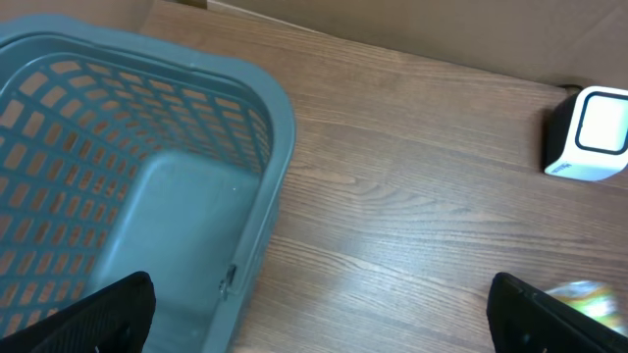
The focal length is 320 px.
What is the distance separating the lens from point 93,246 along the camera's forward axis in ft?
1.491

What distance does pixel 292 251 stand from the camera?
0.495 meters

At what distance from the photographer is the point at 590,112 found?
45.4 cm

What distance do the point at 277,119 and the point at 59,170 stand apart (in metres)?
0.295

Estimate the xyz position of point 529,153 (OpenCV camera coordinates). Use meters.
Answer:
(0.355, -0.040, 0.525)

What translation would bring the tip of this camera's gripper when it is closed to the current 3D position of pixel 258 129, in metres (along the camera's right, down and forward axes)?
(-0.056, -0.081, 0.224)

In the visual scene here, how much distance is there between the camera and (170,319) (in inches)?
18.21

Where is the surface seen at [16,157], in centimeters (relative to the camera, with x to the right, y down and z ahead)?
(-31.4, -2.1, 33.0)

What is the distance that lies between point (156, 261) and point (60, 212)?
0.149m

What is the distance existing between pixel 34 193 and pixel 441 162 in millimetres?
547

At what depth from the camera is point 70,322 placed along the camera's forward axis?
6.5 cm

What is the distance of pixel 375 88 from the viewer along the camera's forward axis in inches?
22.18

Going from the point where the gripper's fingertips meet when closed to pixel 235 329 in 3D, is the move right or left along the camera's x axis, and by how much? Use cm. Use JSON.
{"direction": "left", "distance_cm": 5.7}

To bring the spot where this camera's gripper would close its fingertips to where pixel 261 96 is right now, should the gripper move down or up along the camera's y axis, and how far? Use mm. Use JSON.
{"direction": "up", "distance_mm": 98}

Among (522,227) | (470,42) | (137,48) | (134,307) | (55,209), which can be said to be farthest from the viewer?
(470,42)

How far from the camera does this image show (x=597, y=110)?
0.453m

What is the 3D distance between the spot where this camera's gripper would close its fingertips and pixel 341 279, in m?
0.407

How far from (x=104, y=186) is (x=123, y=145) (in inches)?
2.46

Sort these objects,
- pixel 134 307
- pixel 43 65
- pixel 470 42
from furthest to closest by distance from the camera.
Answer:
pixel 470 42
pixel 43 65
pixel 134 307

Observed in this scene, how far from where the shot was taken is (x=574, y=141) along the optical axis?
458 mm

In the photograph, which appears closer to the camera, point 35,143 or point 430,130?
point 35,143

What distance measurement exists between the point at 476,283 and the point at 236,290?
0.401m

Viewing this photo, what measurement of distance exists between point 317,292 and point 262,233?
0.935ft

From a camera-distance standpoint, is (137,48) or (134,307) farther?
(137,48)

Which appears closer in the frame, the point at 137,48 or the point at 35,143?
the point at 137,48

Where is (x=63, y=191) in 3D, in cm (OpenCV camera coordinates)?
(-30.3, 1.7, 37.8)

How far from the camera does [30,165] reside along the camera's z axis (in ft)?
1.090
